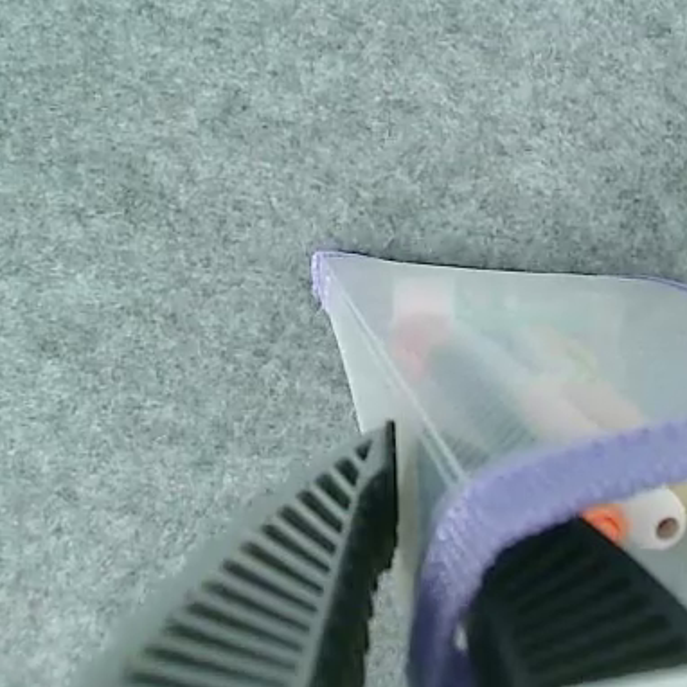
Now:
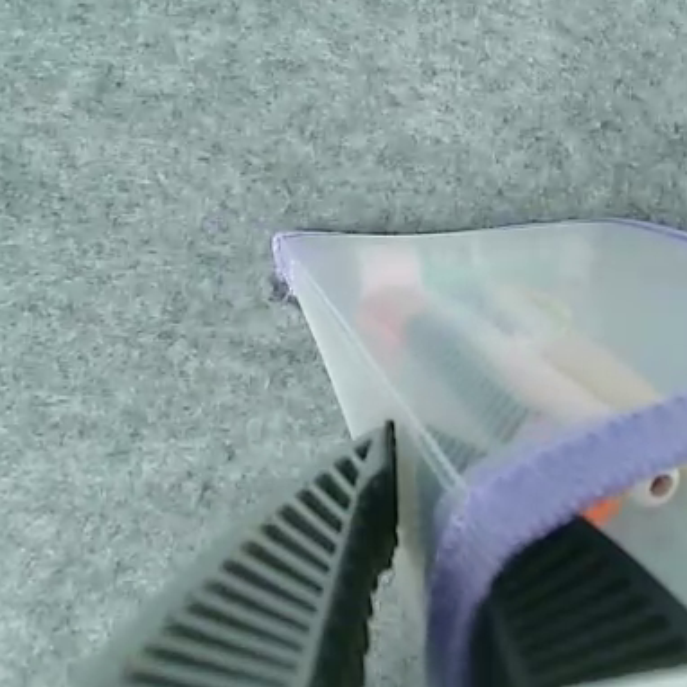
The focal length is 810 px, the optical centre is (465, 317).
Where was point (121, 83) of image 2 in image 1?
[246, 107]
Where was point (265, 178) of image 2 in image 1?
[371, 211]
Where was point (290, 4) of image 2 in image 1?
[413, 48]
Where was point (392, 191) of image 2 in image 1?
[491, 237]
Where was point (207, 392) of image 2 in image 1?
[294, 414]
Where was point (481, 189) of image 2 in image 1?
[576, 243]
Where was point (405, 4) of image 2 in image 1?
[522, 58]
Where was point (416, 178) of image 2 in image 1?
[515, 227]
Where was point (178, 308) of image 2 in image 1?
[276, 328]
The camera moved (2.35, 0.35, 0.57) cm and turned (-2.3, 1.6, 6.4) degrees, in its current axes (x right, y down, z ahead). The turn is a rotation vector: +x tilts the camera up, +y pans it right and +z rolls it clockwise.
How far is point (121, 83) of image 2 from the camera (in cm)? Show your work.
Same point in image 1: (246, 107)
Lens distortion: small
With the camera's turn undone = (246, 107) rotated by (2.3, -1.6, -6.4) degrees = (195, 98)
Shift in x = 195 - 121 = 74 px
Pixels from centre = 195 - 465 = -270 px
Depth = (focal length · move right - pixels from centre · move ahead) / shift = (810 · 2.35 - (-270) · 0.57) / 74 = (1903.5 - (-153.9)) / 74 = 2057.4 / 74 = 27.8 cm
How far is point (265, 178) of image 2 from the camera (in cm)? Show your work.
Same point in image 1: (371, 211)
Lens distortion: small
With the camera's turn undone = (371, 211) rotated by (2.3, -1.6, -6.4) degrees = (334, 190)
Shift in x = 334 - 265 = 69 px
Pixels from centre = 334 - 465 = -131 px
Depth = (focal length · move right - pixels from centre · move ahead) / shift = (810 · 2.35 - (-131) · 0.57) / 69 = (1903.5 - (-74.67)) / 69 = 1978.17 / 69 = 28.7 cm
